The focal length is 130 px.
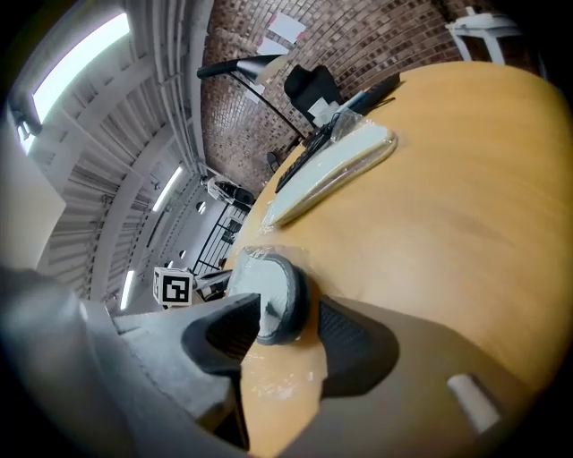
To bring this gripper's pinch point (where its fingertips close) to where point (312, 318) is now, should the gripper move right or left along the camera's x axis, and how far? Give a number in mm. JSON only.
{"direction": "right", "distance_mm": 31}

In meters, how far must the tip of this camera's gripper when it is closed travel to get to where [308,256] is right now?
0.07

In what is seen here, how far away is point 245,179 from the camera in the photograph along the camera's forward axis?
388.4 centimetres

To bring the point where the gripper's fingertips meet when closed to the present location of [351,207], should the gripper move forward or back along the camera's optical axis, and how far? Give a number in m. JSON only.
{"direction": "forward", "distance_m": 0.042}

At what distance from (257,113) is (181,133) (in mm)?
1897

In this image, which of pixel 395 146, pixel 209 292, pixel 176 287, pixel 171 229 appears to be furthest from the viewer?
pixel 171 229

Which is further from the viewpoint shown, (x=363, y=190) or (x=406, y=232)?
(x=363, y=190)

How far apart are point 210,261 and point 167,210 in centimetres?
238.0

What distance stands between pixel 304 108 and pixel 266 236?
52.80 inches

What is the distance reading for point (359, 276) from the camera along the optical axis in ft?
0.34

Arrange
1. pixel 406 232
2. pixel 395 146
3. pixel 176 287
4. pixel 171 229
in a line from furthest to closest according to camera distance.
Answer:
pixel 171 229
pixel 176 287
pixel 395 146
pixel 406 232

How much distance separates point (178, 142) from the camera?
2158 millimetres

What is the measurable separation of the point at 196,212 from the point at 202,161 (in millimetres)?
1761

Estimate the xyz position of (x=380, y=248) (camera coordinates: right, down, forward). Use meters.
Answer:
(0.077, 0.016, 0.099)

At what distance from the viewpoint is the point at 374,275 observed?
92 millimetres

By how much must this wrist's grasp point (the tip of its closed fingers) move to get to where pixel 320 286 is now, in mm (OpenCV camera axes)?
(40, 6, 22)

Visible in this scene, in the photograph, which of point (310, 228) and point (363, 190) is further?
point (310, 228)

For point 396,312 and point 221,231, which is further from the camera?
point 221,231

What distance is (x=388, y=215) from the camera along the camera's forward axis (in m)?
0.11

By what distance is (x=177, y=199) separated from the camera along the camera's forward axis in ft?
12.97

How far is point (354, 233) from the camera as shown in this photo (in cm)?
12.7

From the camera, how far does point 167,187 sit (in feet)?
8.27

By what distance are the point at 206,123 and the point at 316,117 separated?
3.04 metres

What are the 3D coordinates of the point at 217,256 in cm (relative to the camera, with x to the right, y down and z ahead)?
(-235.6, 92.2, 414.6)

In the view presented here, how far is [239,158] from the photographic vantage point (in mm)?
2966

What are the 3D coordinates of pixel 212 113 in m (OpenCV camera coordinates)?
(-1.354, -2.082, 1.794)

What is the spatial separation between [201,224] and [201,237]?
0.43 meters
